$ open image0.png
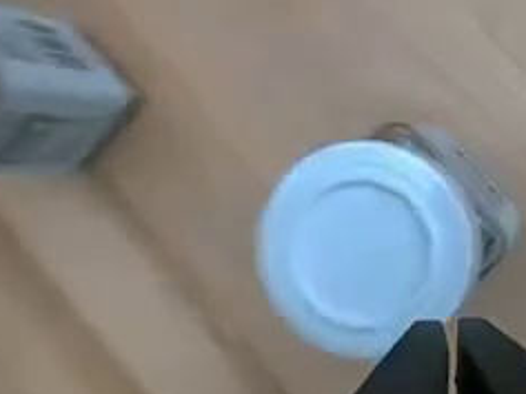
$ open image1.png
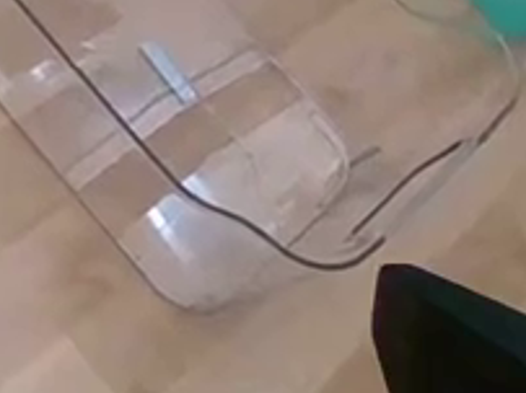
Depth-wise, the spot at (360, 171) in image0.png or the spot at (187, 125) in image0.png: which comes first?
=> The spot at (360, 171) in image0.png
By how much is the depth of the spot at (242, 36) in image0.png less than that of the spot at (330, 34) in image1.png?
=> 9.6in
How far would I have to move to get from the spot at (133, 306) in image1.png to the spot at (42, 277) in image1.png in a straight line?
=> 1.7in
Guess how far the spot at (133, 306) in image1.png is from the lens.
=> 15.1in
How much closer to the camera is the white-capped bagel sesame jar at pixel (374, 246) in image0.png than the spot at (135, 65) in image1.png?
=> 11.4in
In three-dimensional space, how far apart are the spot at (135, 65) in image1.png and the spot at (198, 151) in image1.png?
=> 2.2in
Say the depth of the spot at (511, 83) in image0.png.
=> 9.0in
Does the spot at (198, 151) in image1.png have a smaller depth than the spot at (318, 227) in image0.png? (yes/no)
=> No
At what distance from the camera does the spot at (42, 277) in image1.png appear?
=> 14.4in
